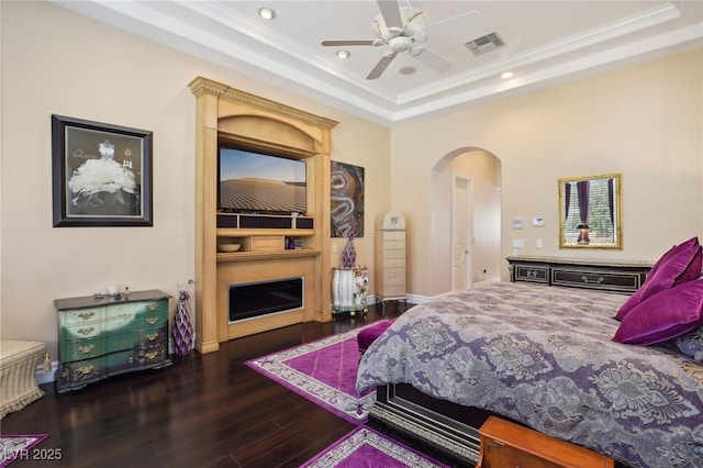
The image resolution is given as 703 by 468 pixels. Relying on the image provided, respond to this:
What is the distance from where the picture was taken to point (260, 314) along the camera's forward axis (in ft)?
14.1

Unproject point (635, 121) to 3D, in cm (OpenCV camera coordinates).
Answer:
(339, -134, 395)

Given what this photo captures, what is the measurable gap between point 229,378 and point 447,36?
4250mm

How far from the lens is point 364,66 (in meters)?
4.53

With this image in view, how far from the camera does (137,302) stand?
9.76 ft

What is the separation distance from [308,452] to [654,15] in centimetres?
510

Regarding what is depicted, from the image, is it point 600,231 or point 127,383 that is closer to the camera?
point 127,383

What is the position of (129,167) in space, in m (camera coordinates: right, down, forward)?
(-2.18, -0.65, 3.25)

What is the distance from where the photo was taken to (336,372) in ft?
10.0

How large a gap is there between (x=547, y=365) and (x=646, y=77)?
4.22 metres

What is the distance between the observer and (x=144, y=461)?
6.21 ft

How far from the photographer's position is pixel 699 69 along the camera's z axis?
3602 millimetres

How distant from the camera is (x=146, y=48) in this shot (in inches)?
133

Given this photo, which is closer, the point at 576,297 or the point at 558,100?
the point at 576,297

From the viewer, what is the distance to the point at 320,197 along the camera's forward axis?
480 cm

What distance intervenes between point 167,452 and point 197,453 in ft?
0.59

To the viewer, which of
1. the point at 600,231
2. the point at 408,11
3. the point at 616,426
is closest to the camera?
the point at 616,426

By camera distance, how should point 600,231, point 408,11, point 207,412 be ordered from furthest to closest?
point 600,231 → point 408,11 → point 207,412

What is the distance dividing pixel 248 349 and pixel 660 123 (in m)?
5.35

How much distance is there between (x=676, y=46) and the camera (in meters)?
3.56

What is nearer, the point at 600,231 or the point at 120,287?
the point at 120,287

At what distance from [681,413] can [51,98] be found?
4.58 meters

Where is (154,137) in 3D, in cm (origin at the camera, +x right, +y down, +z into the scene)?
(-203, -99, 341)
